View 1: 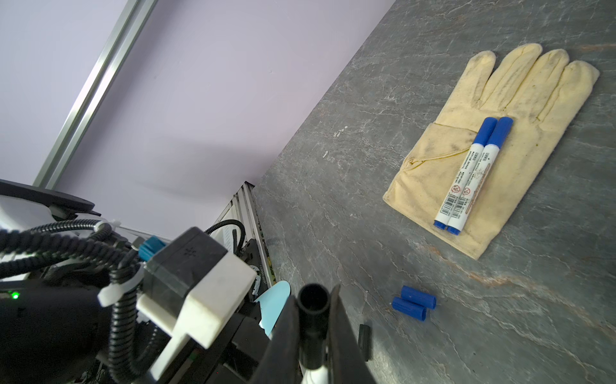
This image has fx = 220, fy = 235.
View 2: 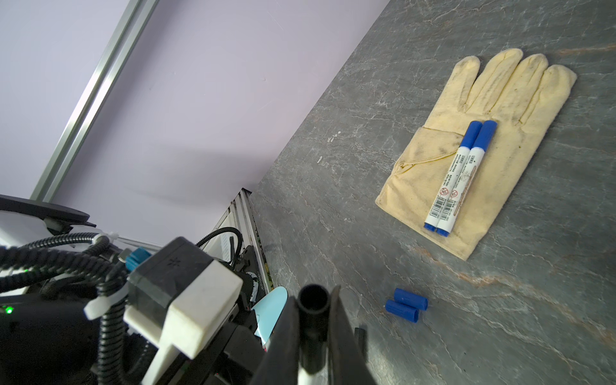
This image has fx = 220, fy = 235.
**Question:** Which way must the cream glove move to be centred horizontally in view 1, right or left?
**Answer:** Left

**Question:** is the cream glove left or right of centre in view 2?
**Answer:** Right

